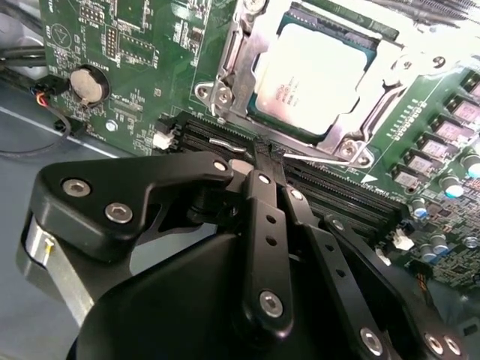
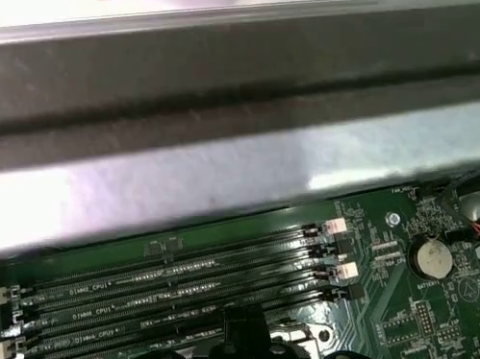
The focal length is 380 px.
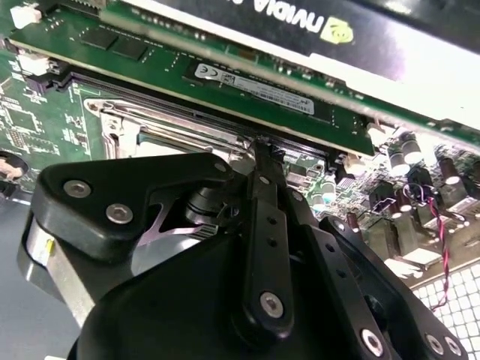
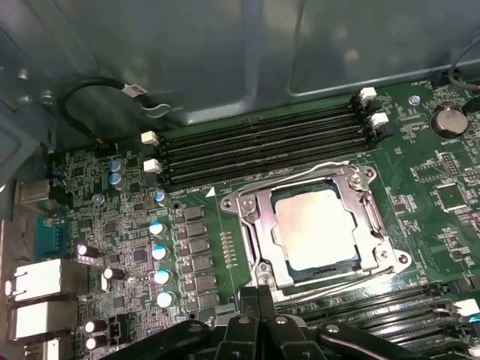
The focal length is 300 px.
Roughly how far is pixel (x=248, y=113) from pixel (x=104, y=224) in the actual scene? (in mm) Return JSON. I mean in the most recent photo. {"value_mm": 122}
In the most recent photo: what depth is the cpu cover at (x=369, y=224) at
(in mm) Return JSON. {"value_mm": 176}
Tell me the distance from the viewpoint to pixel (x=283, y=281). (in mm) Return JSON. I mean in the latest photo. {"value_mm": 166}
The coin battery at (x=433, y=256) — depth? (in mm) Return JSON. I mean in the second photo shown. {"value_mm": 198}
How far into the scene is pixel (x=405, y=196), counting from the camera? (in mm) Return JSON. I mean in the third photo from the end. {"value_mm": 208}
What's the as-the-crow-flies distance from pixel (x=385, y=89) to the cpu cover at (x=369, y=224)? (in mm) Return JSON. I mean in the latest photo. {"value_mm": 106}
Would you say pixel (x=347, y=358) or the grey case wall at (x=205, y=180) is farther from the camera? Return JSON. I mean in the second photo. {"value": "pixel (x=347, y=358)"}
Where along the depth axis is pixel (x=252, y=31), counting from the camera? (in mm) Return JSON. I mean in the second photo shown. {"value_mm": 38}
